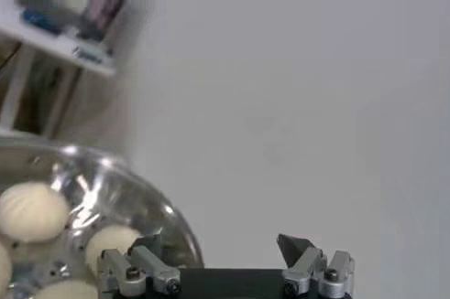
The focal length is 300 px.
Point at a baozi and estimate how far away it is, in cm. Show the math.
Position in the image: (31, 210)
Endpoints: (31, 182), (31, 241)
Size in the image = 241 − 182 = 59 px
Actual size ≈ 6.9 cm
Distance from the camera = focal length × actual size / size in the image = 300 × 6.9 / 59 = 35.1 cm
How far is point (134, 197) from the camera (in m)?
0.421
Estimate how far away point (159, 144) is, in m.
0.800
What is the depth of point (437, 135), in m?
0.337
